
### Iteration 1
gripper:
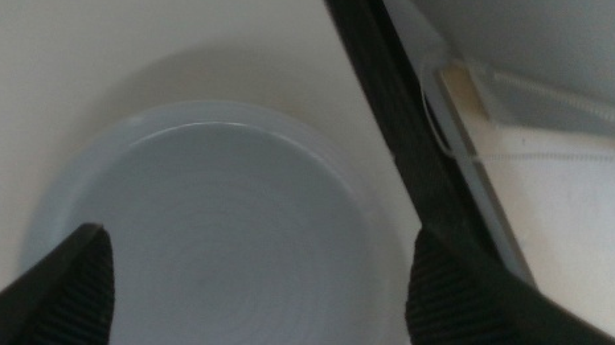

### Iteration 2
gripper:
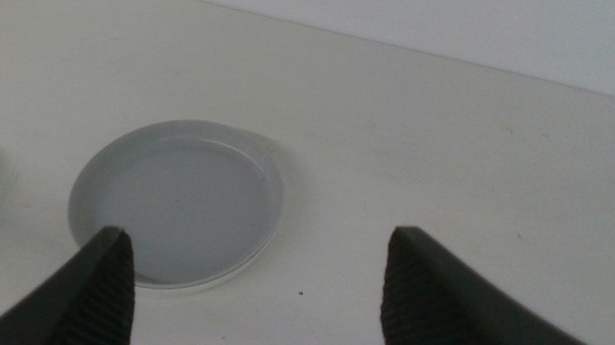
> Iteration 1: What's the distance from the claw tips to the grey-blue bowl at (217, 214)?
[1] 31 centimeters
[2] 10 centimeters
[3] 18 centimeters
3
